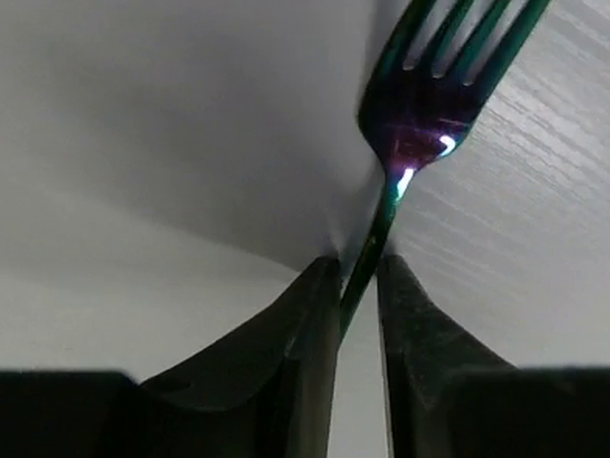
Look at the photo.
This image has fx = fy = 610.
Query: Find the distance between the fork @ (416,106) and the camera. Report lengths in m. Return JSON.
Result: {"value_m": 0.113}
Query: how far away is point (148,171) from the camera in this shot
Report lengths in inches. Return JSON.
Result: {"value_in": 5.2}
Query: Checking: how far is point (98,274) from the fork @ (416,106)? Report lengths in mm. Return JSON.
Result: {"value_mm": 89}
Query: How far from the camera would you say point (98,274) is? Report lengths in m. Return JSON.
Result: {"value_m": 0.155}
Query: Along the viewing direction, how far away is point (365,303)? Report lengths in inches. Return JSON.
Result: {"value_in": 6.2}
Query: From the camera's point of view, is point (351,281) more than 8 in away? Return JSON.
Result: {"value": false}
